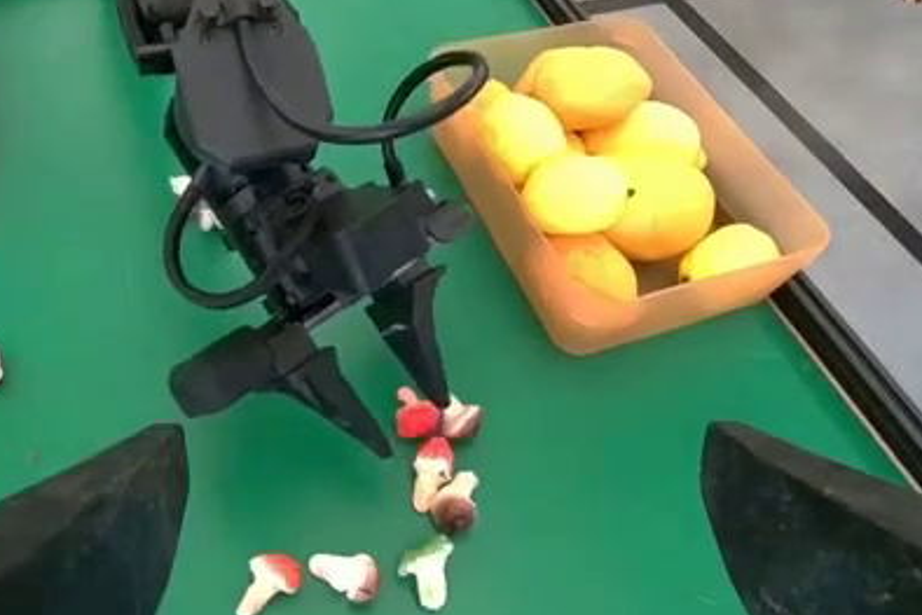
How far to go forward till I'm level with the yellow oval fruit at <574, 192>? Use a full sentence.
The along-axis distance from the fingertips to the yellow oval fruit at <574, 192> works out to 36.8 cm.
Align with the yellow oval fruit at <574, 192>: left or right? Use a full sentence.
With the gripper as reference, the yellow oval fruit at <574, 192> sits to the right.
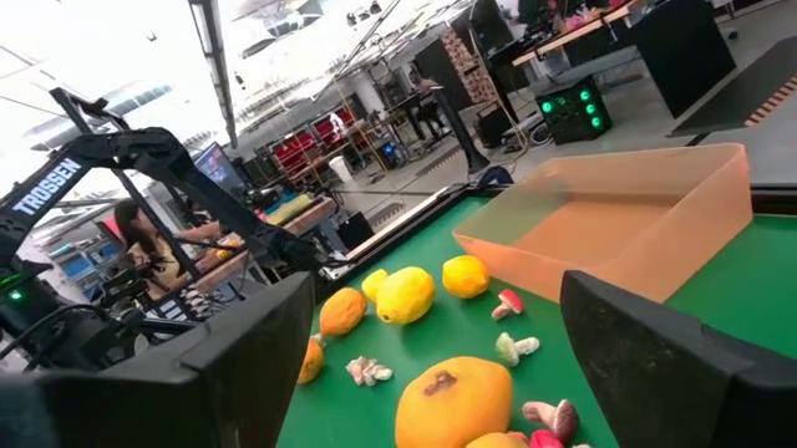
How far to go forward till I'm level with the yellow-orange oval fruit at <455, 403>? Use a full sentence.
The along-axis distance from the fingertips to the yellow-orange oval fruit at <455, 403> works out to 11.6 cm.
Align with the yellow-orange oval fruit at <455, 403>: left or right? Use a full sentence.
With the gripper as reference, the yellow-orange oval fruit at <455, 403> sits to the right.
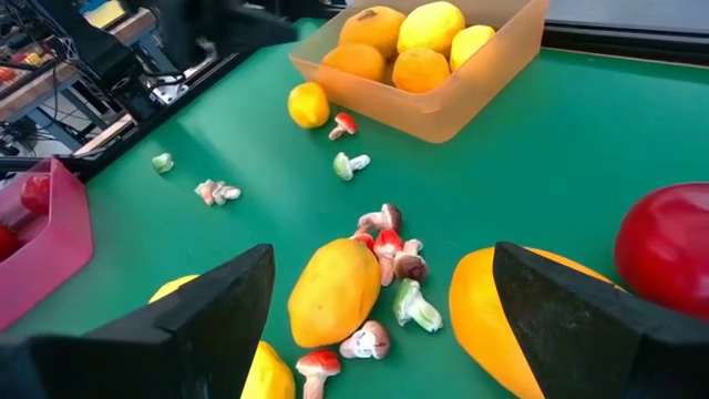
How far to go forward till I'm level with the orange fruit at <356, 59>? Use a full sentence.
The along-axis distance from the fingertips to the orange fruit at <356, 59> works out to 34.8 cm.
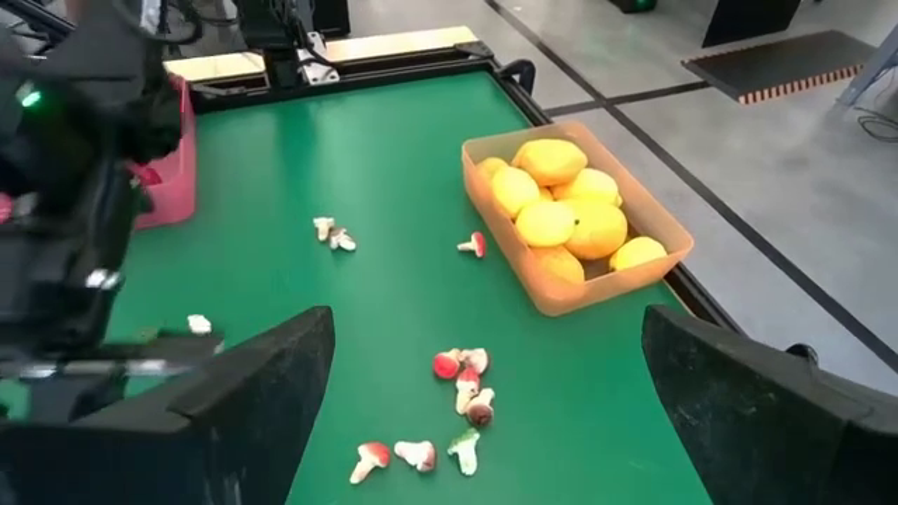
How far to go forward till I'm level with the yellow oval fruit at <543, 223>? Use a full sentence.
The along-axis distance from the fingertips to the yellow oval fruit at <543, 223> works out to 36.8 cm.
